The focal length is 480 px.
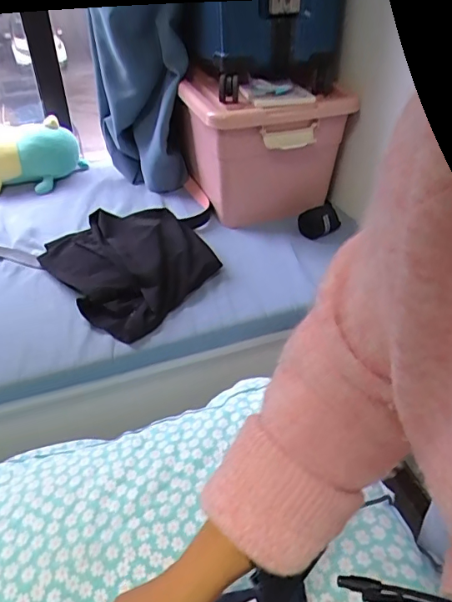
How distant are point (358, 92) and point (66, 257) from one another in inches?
31.73

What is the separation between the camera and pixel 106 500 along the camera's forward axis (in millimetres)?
633

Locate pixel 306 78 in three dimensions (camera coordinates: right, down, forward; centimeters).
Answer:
(19.5, -53.9, 116.3)

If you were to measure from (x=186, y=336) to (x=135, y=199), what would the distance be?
2.010 feet

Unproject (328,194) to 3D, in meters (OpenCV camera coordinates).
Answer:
(0.274, -0.286, 1.287)

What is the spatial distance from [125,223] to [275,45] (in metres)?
0.57

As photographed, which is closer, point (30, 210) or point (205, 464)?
point (205, 464)

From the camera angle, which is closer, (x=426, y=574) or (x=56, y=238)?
(x=426, y=574)

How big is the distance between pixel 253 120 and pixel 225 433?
71.5cm

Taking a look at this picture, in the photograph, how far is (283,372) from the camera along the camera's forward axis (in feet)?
1.30

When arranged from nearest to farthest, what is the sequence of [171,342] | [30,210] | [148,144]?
[171,342], [30,210], [148,144]

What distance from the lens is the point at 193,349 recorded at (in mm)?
937

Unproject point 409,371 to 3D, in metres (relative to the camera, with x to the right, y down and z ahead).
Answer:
(0.107, 0.041, 0.280)

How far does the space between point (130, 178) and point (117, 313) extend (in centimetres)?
69.0

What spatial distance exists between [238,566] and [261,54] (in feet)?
3.70

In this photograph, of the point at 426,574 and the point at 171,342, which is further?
the point at 171,342

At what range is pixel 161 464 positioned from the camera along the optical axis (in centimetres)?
67.5

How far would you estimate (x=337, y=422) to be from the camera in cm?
36.0

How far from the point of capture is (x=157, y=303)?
96.3 centimetres

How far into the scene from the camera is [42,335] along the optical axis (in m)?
1.02

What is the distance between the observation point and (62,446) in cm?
77.1

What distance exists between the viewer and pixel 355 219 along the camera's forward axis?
129.1 cm

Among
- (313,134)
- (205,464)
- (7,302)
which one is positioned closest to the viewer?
(205,464)
